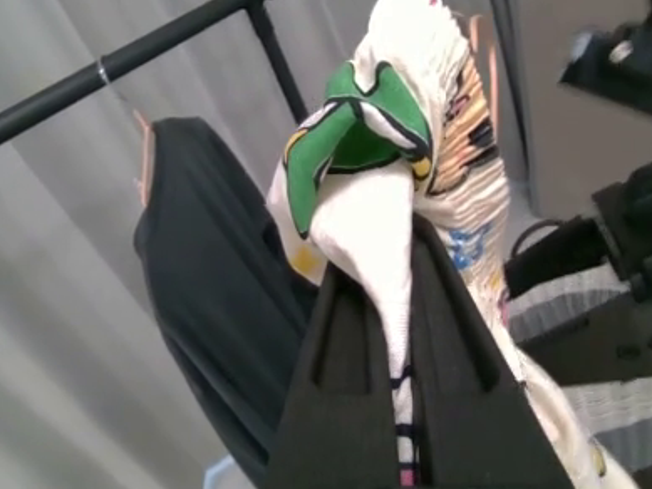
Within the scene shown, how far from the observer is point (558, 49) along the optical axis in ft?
5.095

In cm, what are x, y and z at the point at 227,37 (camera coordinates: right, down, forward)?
(-21.7, -45.7, 120.4)

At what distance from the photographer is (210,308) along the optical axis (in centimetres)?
57.9

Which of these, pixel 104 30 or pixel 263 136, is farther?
pixel 263 136

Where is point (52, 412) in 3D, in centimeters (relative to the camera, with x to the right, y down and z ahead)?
(-59.1, 36.7, 118.7)

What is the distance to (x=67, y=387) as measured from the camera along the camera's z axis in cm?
119.3

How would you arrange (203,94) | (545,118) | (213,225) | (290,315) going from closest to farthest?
1. (213,225)
2. (290,315)
3. (203,94)
4. (545,118)

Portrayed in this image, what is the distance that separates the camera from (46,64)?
0.998 metres

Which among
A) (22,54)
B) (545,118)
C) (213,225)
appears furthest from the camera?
(545,118)

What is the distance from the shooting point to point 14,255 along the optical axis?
1.073 metres

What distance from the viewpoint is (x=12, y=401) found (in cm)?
112.9

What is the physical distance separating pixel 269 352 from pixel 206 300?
0.127 metres

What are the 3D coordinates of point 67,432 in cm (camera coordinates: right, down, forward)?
(-57.4, 42.2, 122.1)

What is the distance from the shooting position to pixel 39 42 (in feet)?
3.222

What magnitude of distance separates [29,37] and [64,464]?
90.6 cm

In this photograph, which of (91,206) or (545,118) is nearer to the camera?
(91,206)

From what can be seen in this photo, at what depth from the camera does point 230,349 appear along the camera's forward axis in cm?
58.5

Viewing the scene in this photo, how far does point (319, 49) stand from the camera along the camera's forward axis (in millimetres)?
1384

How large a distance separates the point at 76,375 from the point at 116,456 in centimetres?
24.8

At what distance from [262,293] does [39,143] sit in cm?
63.4

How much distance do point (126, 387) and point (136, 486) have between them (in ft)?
0.917

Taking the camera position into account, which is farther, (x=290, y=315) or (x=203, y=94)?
(x=203, y=94)

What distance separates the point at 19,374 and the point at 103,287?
0.778 feet
